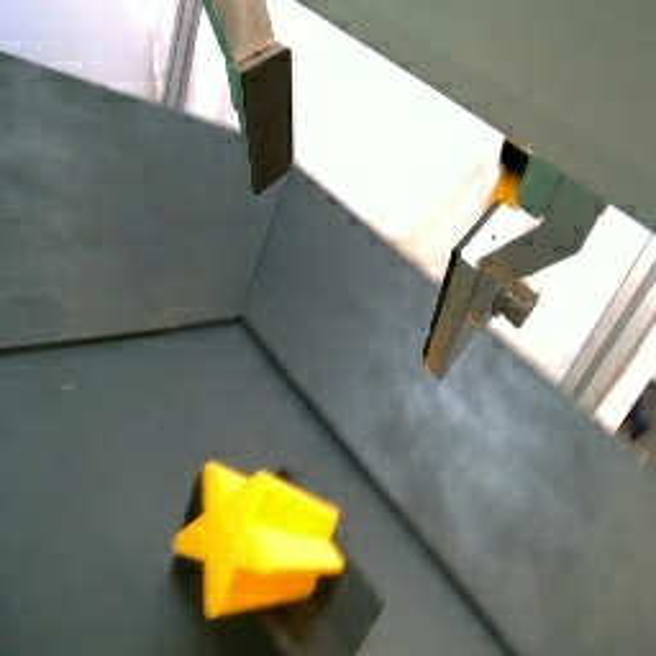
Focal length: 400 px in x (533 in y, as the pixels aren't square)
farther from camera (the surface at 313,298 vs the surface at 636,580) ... The surface at 313,298.
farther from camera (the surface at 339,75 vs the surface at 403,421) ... The surface at 339,75.
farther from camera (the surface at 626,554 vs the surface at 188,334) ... The surface at 188,334.
